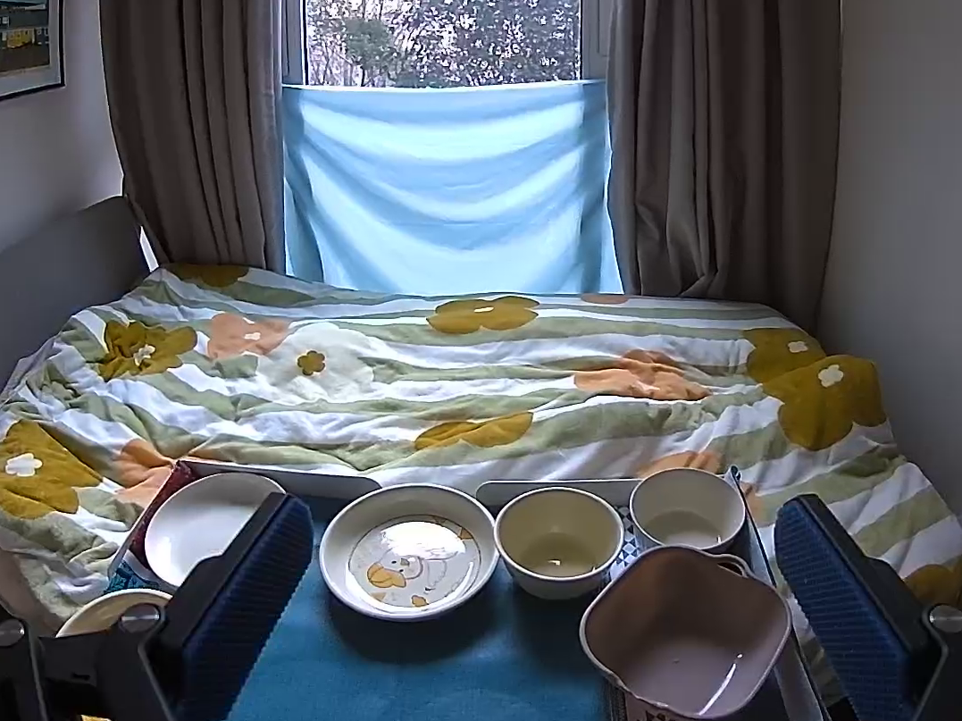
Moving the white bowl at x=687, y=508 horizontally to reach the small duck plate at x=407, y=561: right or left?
left
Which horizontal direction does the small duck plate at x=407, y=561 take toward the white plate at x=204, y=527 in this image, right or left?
left
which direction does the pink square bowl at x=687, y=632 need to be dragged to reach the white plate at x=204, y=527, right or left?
left
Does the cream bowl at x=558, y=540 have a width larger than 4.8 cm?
yes
